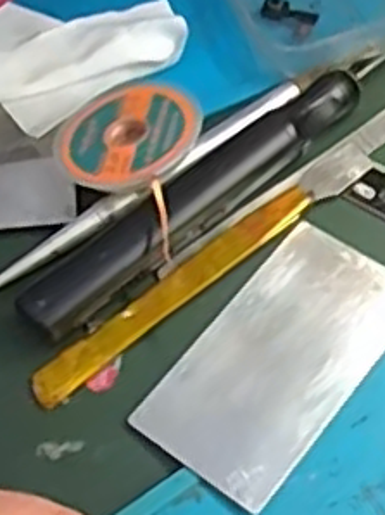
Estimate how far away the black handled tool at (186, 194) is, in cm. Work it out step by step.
Edge pixels: (34, 322), (353, 77)
Physical size across the line of sight: about 12.1 cm
Size in pixels = sqrt((353 - 34)^2 + (322 - 77)^2) = 402 px
Focal length: about 970 px
Depth = focal length * physical size / size in pixels = 970 * 12.1 / 402 = 29.2 cm
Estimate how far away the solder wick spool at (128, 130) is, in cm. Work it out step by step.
Edge pixels: (57, 135), (199, 135)
Physical size across the line of sight: about 4.3 cm
Size in pixels = 199 - 57 = 142 px
Depth = focal length * physical size / size in pixels = 970 * 4.3 / 142 = 29.4 cm
